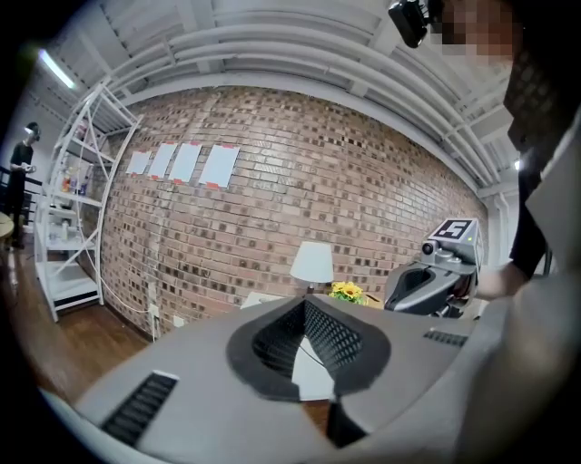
Input: The lamp: how wide, in centimeters? Round it. Leave out the unit.
Output: 18
